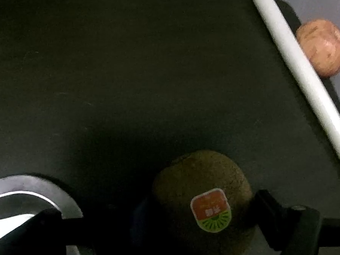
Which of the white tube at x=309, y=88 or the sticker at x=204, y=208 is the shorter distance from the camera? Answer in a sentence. It's the sticker.
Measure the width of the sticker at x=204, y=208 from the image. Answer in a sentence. I'd say 0.018 meters.
